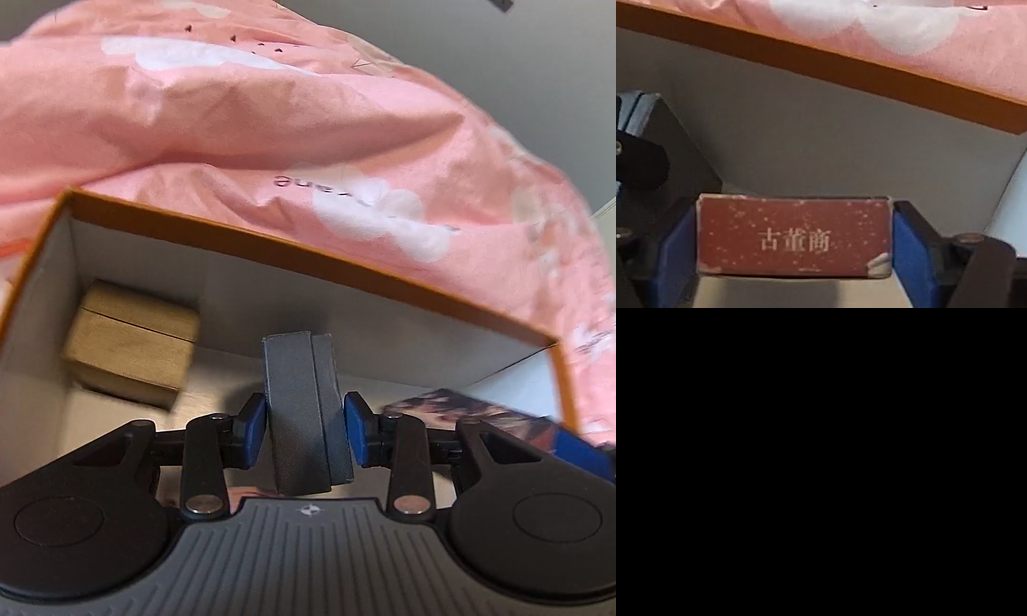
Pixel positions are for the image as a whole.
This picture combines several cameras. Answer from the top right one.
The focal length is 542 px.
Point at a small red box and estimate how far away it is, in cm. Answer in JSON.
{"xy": [793, 240], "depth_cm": 13.1}
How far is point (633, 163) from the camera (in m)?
0.187
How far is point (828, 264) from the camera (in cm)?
12.9
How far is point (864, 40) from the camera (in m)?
0.317
